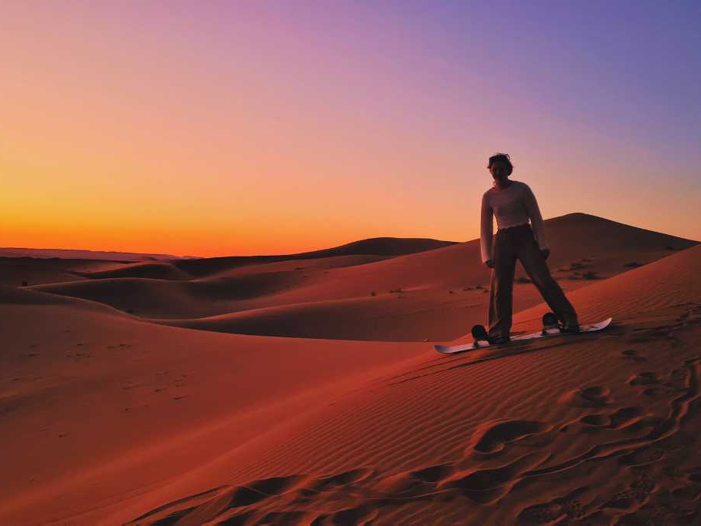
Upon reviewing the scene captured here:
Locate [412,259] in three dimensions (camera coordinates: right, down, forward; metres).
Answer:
(4.93, -0.24, 45.75)

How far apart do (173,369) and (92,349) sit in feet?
10.5

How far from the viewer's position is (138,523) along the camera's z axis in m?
4.51

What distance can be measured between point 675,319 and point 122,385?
9.77 meters

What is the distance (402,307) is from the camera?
81.5ft

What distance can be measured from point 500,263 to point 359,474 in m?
3.93

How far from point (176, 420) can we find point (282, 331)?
15414 millimetres

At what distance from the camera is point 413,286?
35.1 metres

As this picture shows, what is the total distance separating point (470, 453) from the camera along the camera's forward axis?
14.4ft

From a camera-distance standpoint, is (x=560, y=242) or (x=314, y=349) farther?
(x=560, y=242)

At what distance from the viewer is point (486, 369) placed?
6.51 metres

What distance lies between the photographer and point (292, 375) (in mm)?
11859

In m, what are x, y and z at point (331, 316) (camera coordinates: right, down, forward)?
(-0.84, 2.32, 25.19)

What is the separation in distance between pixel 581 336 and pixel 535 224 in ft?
4.90

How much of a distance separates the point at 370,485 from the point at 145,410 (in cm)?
675

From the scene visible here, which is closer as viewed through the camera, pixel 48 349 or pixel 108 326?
pixel 48 349

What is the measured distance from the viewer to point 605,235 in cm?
3983

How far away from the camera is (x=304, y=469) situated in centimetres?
492

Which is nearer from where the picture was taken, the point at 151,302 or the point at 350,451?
the point at 350,451

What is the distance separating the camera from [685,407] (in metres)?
4.50

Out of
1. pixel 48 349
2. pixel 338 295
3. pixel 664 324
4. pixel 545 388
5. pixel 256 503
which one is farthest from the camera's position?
pixel 338 295

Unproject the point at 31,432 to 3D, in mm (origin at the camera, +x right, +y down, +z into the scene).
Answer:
(-4934, 2624, 8990)

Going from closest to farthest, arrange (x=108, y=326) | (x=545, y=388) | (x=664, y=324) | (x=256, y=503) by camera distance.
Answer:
(x=256, y=503), (x=545, y=388), (x=664, y=324), (x=108, y=326)
